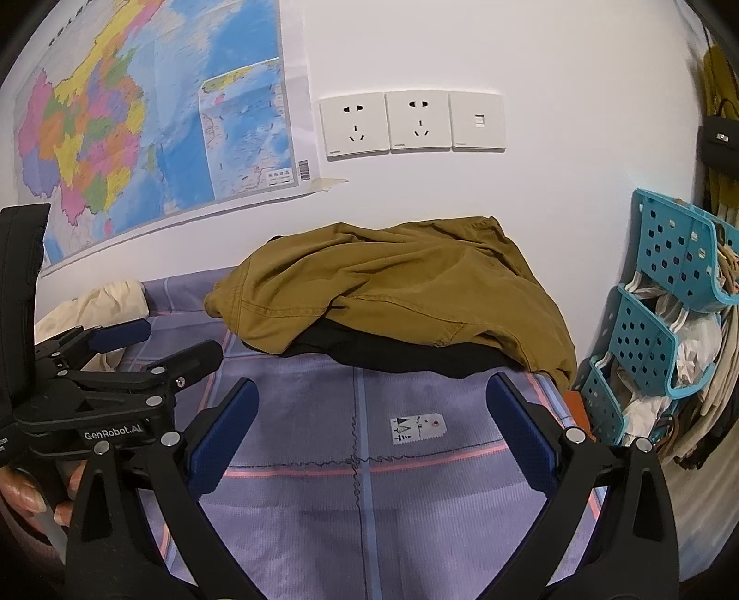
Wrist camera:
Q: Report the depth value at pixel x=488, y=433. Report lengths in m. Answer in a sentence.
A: In camera coordinates, pixel x=488, y=433 has a depth of 0.186 m.
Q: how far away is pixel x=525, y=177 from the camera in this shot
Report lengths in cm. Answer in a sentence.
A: The camera sees pixel x=525, y=177 at a depth of 35.6 cm.
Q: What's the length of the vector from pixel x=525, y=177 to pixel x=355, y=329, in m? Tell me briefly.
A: Straight-line distance, pixel x=525, y=177 to pixel x=355, y=329: 0.344 m.
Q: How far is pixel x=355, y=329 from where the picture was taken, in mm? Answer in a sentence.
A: From the viewpoint of this photo, pixel x=355, y=329 is 267 mm away.
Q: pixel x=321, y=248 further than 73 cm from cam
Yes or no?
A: no
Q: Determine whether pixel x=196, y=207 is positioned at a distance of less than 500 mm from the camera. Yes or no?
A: yes
